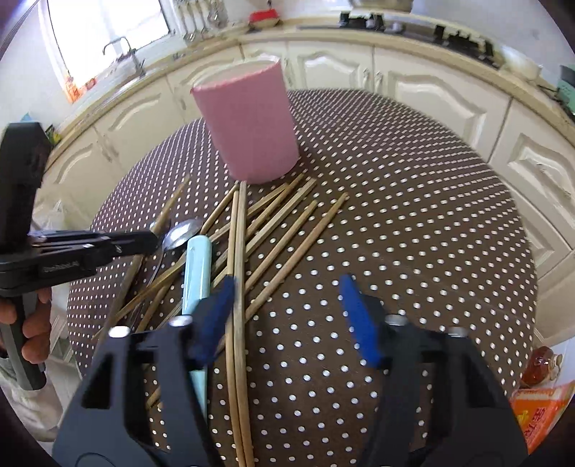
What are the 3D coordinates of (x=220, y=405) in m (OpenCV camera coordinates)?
(-0.046, 0.124, 0.106)

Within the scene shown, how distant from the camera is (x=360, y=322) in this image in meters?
0.08

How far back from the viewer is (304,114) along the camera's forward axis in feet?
0.98

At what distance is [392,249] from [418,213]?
45 millimetres

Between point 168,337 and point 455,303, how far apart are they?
6.84 inches

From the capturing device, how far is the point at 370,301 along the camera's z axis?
0.09 meters

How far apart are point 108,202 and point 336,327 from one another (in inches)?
14.41

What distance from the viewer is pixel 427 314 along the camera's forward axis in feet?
0.40

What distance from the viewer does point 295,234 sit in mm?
180

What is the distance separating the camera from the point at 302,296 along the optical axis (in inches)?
5.82

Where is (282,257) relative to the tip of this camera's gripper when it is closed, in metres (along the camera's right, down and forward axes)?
(-0.006, -0.010, 0.041)

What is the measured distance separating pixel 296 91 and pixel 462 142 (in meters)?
0.30

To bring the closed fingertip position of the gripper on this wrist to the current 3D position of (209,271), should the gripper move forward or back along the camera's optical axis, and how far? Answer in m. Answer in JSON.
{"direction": "forward", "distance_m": 0.029}

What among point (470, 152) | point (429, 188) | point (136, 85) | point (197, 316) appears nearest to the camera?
point (197, 316)

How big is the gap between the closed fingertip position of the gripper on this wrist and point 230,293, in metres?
0.04

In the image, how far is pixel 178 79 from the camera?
846 millimetres

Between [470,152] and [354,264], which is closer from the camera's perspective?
[354,264]

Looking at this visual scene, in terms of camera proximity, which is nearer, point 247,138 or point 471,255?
point 471,255

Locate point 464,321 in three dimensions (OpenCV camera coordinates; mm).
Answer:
(126, 71, 109)

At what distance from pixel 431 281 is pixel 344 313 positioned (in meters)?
0.07

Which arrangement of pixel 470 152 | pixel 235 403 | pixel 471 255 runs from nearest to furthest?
pixel 235 403 < pixel 471 255 < pixel 470 152

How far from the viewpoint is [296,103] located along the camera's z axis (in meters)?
0.33

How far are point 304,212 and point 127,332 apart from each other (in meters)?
0.16

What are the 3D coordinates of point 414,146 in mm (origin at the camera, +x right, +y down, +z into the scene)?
(148, -89, 221)

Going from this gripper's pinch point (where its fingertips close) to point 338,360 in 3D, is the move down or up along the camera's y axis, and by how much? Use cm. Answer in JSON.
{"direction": "down", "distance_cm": 5.0}

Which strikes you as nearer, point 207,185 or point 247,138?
point 247,138

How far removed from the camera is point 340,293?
5.69 inches
